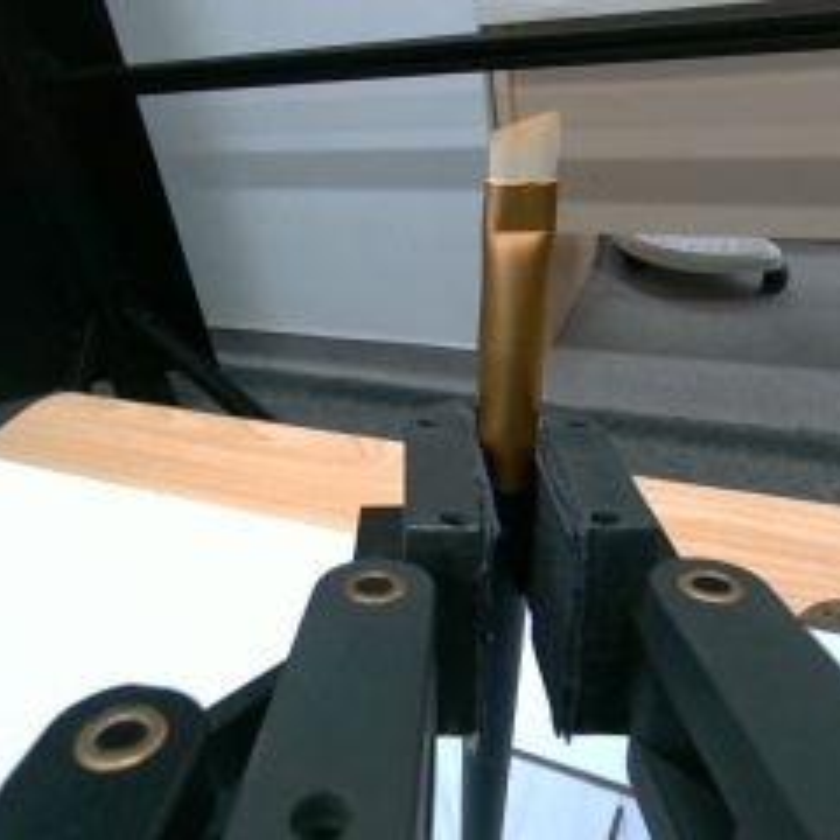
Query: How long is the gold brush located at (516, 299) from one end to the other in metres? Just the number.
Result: 0.04
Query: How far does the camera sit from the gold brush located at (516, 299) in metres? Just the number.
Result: 0.09
